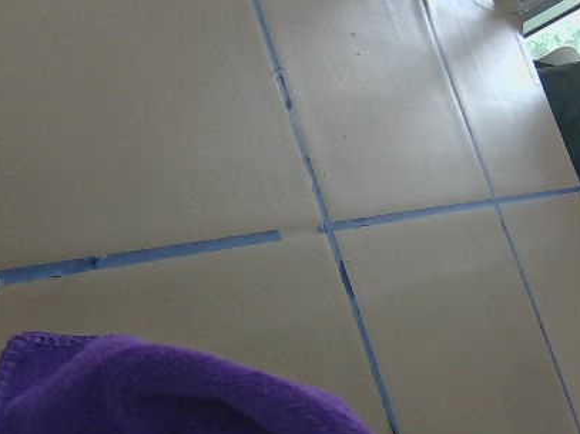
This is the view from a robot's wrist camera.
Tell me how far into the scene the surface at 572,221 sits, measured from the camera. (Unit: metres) 1.180 metres from the camera.
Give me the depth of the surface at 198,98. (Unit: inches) It's about 23.5 inches away.
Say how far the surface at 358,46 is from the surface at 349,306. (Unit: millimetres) 356 millimetres
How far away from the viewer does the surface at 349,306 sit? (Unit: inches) That's 25.6 inches.
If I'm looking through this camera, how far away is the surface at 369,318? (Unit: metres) It's roughly 0.667 metres from the lens.
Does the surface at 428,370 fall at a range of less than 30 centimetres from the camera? no
